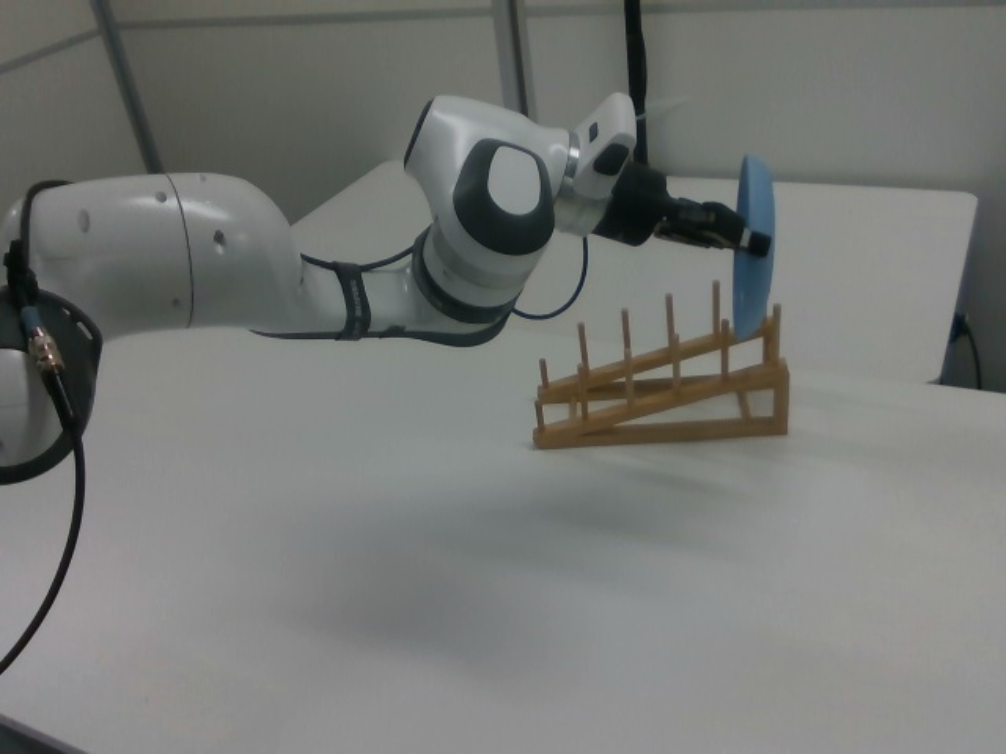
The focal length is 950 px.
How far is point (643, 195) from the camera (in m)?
0.858
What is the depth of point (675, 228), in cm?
89.0
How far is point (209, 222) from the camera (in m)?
0.638
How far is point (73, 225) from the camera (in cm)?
60.8
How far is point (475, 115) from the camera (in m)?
0.812
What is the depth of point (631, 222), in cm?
86.4
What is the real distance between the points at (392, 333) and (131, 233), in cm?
26.5
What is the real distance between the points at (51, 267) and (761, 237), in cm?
62.2
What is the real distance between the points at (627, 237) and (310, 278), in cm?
29.7
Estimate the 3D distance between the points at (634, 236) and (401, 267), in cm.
21.5
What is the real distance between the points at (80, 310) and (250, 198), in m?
0.139
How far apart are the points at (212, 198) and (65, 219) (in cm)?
9.3
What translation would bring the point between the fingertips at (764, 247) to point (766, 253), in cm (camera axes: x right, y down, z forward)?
-0.1, 0.7, -0.9
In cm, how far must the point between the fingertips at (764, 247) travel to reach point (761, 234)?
1.7
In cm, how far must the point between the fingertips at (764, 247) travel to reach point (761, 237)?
2.2
